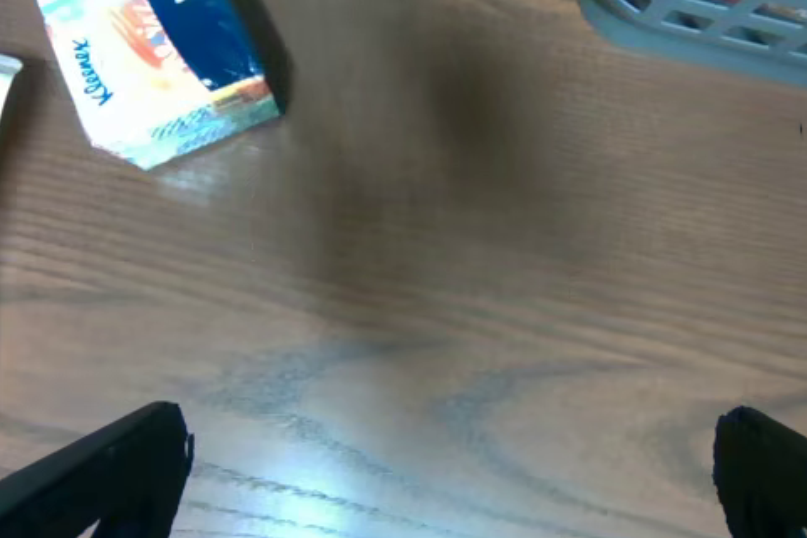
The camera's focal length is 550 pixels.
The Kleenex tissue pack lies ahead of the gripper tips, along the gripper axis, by 16 centimetres.
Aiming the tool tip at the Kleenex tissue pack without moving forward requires 12 centimetres to the left and 4 centimetres up.
